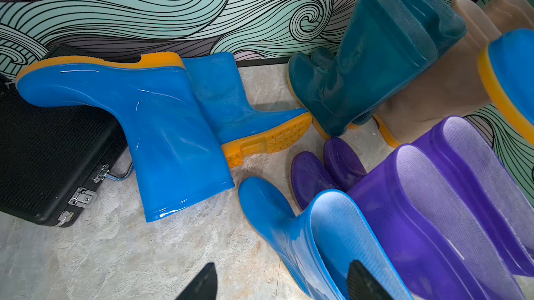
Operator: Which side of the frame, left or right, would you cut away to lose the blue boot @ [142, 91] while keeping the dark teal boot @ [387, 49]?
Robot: left
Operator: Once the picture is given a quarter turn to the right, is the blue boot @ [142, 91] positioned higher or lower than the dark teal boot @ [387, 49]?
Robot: higher
